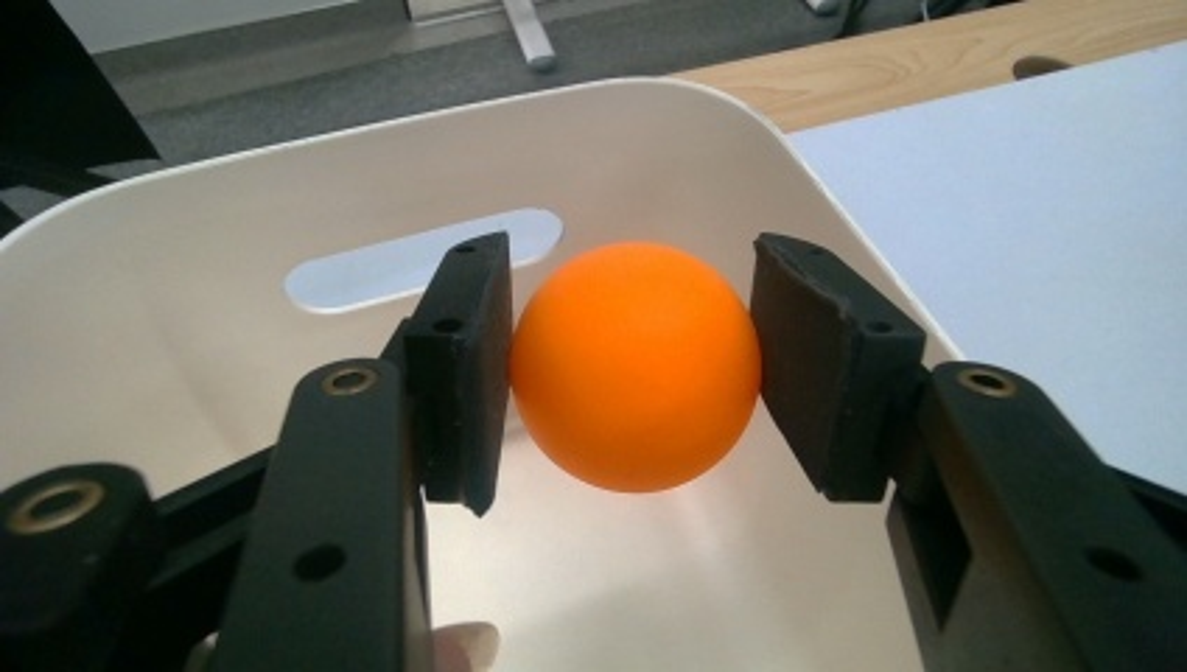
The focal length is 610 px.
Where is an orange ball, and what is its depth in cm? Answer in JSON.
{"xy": [636, 368], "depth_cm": 10.0}
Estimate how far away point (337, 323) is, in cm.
19.1
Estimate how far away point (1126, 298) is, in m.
0.298
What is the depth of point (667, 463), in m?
0.104
